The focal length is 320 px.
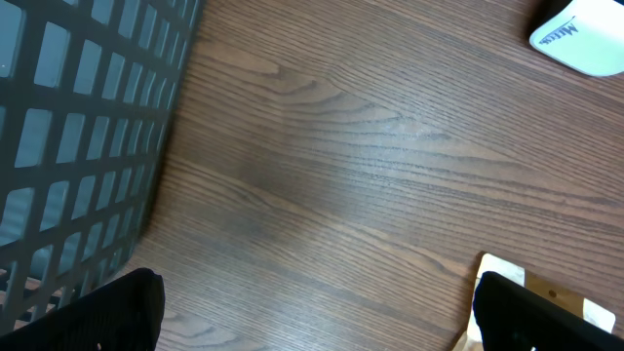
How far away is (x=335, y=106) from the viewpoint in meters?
0.320

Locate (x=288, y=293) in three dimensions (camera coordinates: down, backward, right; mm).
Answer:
(126, -339, -27)

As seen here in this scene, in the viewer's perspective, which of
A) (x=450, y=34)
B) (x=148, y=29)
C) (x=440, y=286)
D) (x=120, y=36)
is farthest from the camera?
(x=440, y=286)

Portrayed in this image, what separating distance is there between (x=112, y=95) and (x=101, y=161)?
4.1 centimetres

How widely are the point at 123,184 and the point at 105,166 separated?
34 mm

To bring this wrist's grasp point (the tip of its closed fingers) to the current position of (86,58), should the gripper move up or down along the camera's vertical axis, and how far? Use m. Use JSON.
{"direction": "up", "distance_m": 0.091}

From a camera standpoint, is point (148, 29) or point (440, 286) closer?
point (148, 29)

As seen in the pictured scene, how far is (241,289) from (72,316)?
0.290 m

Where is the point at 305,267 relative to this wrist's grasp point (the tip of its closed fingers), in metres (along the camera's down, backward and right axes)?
(0.063, -0.241, -0.007)

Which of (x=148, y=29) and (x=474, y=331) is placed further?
(x=474, y=331)

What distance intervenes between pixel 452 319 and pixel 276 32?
0.354 m

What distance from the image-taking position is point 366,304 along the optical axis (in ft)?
1.117

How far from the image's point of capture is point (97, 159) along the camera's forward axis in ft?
0.614

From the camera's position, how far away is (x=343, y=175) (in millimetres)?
327

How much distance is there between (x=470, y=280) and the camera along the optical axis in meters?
0.337

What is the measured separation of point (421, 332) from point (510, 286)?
0.306 metres

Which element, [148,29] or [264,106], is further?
[264,106]

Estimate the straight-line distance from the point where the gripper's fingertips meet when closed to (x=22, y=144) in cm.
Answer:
13.2

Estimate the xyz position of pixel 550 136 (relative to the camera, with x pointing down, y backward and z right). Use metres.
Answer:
(-0.041, -0.322, 0.243)

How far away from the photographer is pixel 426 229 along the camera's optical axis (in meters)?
0.332

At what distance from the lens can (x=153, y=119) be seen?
0.825ft

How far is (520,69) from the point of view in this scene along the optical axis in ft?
1.035

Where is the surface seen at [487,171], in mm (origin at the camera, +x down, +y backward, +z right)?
(-5, -326, 181)

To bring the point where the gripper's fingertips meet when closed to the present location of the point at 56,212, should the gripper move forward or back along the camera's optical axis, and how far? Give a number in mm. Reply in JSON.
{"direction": "forward", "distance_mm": 68}

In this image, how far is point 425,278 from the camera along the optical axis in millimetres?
337

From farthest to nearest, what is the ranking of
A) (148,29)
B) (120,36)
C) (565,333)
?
(148,29), (120,36), (565,333)

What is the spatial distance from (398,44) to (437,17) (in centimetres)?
4.6
